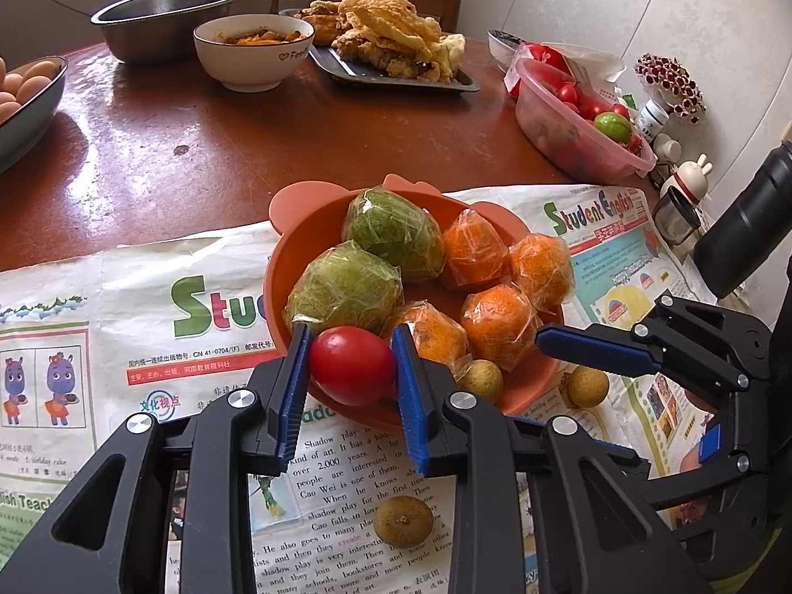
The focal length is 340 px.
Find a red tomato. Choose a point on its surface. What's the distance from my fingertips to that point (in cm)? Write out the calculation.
Where the fingertips would meet: at (349, 344), depth ~ 13.1 cm
Red tomato: at (352, 364), depth ~ 10.5 cm
Ahead = object depth - fingertip depth = 10.5 - 13.1 = -2.6 cm
Right of the fingertips ~ 0.1 cm
Down from the fingertips ~ 0.0 cm
Distance = sqrt(ahead**2 + right**2 + down**2) = sqrt((-2.6)**2 + 0.1**2 + 0.0**2) = 2.6 cm
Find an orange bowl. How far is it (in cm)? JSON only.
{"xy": [309, 211], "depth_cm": 17.0}
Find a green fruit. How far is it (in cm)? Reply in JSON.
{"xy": [611, 123], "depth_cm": 27.1}
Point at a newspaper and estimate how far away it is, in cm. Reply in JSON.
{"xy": [158, 344], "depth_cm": 13.7}
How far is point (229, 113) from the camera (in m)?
0.261
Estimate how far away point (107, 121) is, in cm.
23.3
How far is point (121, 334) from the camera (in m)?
0.135
